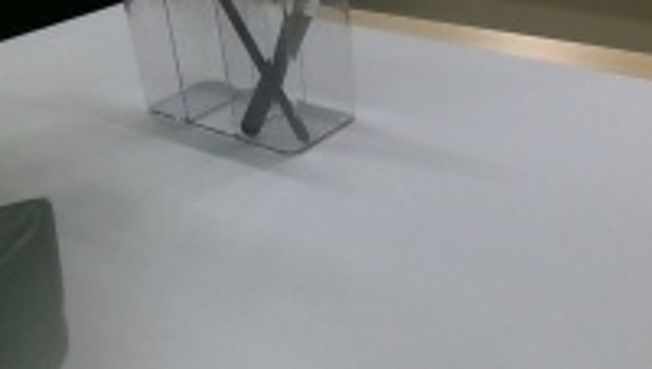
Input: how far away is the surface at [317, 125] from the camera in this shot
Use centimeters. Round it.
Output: 38cm
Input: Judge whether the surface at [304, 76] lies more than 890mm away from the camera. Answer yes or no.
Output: no
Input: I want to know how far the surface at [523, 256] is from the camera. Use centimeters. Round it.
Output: 28cm
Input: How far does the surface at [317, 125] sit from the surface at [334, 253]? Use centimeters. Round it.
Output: 11cm
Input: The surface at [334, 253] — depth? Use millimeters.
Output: 295mm
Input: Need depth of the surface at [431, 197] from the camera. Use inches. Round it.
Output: 13in
